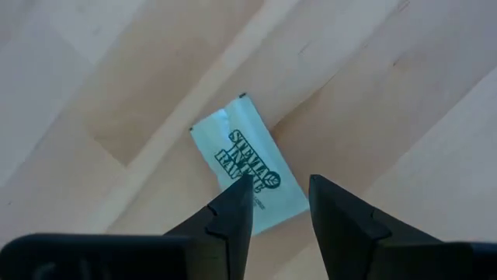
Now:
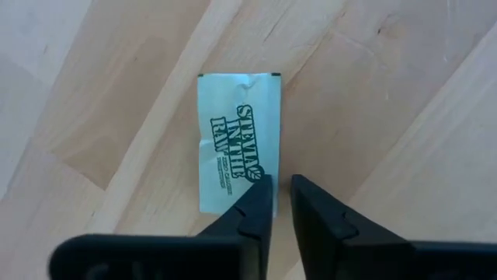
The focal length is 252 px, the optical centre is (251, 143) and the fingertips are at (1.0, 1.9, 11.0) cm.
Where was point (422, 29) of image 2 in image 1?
[427, 69]
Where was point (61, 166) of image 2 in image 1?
[88, 138]
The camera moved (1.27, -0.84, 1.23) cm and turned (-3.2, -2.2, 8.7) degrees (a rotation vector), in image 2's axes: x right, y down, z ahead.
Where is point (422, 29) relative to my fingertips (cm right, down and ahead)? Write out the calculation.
Same point in image 1: (427, 69)
Lens distortion: small
Corrected for the turn = (427, 69) rotated by (3.2, 2.2, -8.7) degrees = (431, 23)
Shift in x = 431 - 422 = 9 px, too small to triangulate
Depth by eye: about 9.4 cm
Right of the camera = (x - centre x) * depth / focal length = (422 - 251) * 9.4 / 252 = 6.4 cm
Down from the camera = (y - centre y) * depth / focal length = (29 - 143) * 9.4 / 252 = -4.3 cm
From the fingertips = (right, down, depth) - fingertips = (6.4, -4.3, 9.4) - (1.0, 1.9, 11.0) = (5.4, -6.2, -1.6) cm
Between the fingers? no
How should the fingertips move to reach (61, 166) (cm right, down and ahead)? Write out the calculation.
Same point in image 1: (88, 138)
Lens distortion: small
Corrected for the turn = (88, 138) rotated by (3.2, 2.2, -8.7) degrees = (101, 148)
Shift in x = 101 - 61 = 40 px
Pixels from centre = 101 - 251 = -150 px
Depth = (focal length * move right - pixels from centre * move ahead) / shift = (252 * 1.27 - (-150) * 1.23) / 40 = (320.04 - (-184.5)) / 40 = 504.54 / 40 = 12.6 cm
Right of the camera = (x - centre x) * depth / focal length = (61 - 251) * 12.6 / 252 = -9.5 cm
Down from the camera = (y - centre y) * depth / focal length = (166 - 143) * 12.6 / 252 = 1.2 cm
From the fingertips = (right, down, depth) - fingertips = (-9.5, 1.2, 12.6) - (1.0, 1.9, 11.0) = (-10.5, -0.7, 1.6) cm
Between the fingers? no
